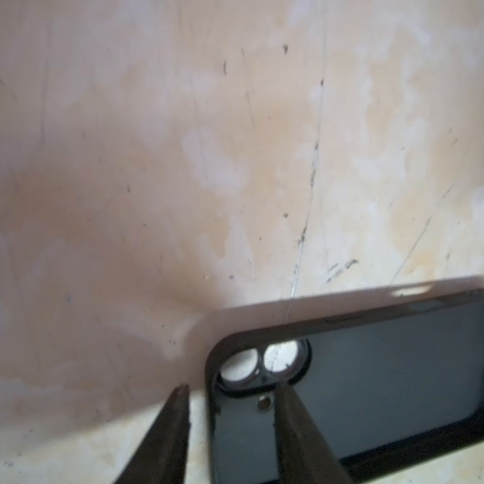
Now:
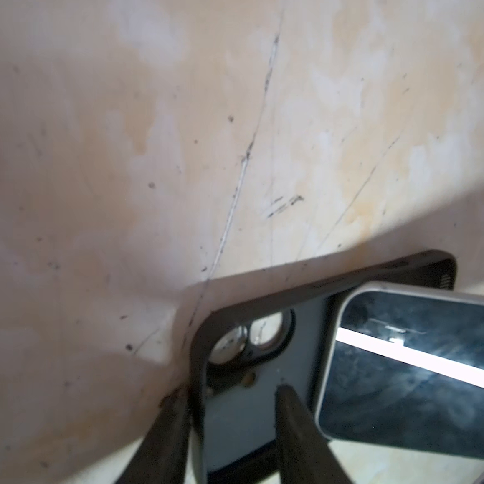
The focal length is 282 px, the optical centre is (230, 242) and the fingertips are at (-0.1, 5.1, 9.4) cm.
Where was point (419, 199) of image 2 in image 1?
out of view
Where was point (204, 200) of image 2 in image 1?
[271, 279]
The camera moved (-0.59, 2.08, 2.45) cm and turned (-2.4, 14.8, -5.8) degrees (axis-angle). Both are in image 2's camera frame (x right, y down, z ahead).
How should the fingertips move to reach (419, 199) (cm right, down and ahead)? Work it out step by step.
Match in image 1: out of view, so can't triangulate
Estimated depth: about 13.6 cm
Right of the camera: about 9.1 cm
Down from the camera: about -1.9 cm
Offset = (right, down, depth) - fingertips = (9.1, -1.9, 13.6) - (-0.1, 5.1, 9.4) = (9.2, -7.0, 4.2) cm
Between the fingers? no
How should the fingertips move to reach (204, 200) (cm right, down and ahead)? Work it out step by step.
Match in image 1: (271, 279)
Lens distortion: small
Corrected for the turn = (271, 279) rotated by (2.4, -14.8, 5.8) degrees = (194, 267)
Parallax in y = 267 - 200 = 67 px
Pixels from centre = 267 - 242 = 25 px
Depth = (focal length * move down - pixels from centre * move ahead) / parallax = (282 * 2.08 - 25 * 2.45) / 67 = (586.56 - 61.25) / 67 = 525.31 / 67 = 7.8 cm
Right of the camera = (x - centre x) * depth / focal length = (204 - 230) * 7.8 / 282 = -0.7 cm
Down from the camera = (y - centre y) * depth / focal length = (200 - 242) * 7.8 / 282 = -1.2 cm
Offset = (right, down, depth) - fingertips = (-0.7, -1.2, 7.8) - (-0.1, 5.1, 9.4) = (-0.6, -6.3, -1.6) cm
Between the fingers? no
